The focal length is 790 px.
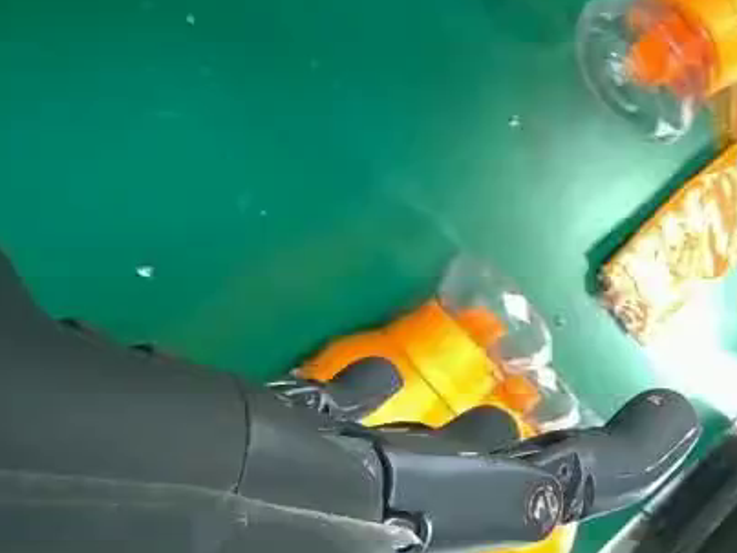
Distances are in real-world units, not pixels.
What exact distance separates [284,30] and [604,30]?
0.13 metres

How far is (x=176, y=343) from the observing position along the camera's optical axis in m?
0.33

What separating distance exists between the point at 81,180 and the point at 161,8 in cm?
6.1

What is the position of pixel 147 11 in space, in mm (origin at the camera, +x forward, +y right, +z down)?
(236, -63, -77)

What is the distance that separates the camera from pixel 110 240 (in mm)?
282

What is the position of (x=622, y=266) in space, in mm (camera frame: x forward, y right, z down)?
(460, 153, -6)

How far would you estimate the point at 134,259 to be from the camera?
0.29 metres

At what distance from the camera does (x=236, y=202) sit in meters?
0.30

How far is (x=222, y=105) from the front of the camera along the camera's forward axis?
0.880 feet

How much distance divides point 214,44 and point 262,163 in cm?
5.1

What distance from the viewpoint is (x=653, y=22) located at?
283 mm

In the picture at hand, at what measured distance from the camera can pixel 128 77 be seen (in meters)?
0.25

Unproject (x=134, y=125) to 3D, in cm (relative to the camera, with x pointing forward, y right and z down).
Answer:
(25.8, -7.2, -4.8)

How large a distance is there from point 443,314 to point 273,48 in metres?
0.14

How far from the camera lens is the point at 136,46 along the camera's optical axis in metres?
0.24

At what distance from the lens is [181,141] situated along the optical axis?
270 mm
